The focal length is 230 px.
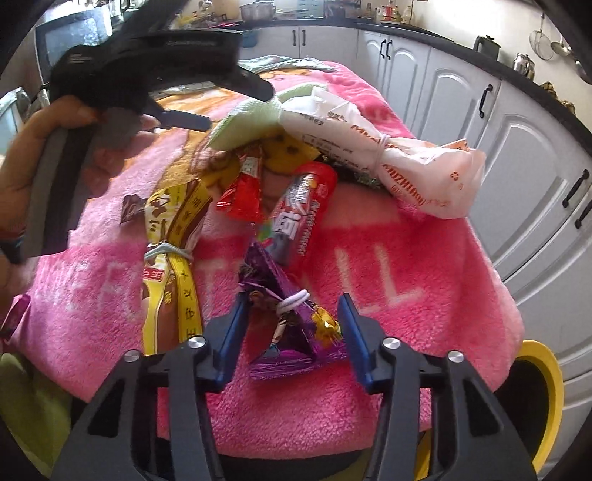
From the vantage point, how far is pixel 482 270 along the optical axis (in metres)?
0.134

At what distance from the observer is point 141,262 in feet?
0.487

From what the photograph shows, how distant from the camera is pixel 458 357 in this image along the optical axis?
0.060 meters

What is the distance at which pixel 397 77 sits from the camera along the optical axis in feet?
2.826

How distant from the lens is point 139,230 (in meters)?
0.166

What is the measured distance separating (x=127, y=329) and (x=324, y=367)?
13.3 centimetres

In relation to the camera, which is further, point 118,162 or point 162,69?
point 118,162

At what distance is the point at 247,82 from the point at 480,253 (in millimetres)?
225

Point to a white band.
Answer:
(292, 302)

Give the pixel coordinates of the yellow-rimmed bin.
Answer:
[547,373]

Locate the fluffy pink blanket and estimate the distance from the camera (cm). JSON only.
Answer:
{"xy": [407, 296], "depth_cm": 12.7}

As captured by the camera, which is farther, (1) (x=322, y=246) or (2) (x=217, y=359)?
(1) (x=322, y=246)

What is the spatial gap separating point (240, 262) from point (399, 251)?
0.110 metres

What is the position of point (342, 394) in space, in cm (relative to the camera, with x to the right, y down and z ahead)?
(2.5, 7.9, 9.8)

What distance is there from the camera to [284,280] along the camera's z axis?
0.370ft

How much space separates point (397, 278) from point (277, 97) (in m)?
0.182

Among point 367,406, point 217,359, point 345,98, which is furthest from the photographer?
point 345,98

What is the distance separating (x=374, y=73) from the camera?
1068 millimetres

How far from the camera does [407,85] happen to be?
81.0 cm

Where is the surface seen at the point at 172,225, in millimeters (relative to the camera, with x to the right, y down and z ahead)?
(-81, -12, 136)
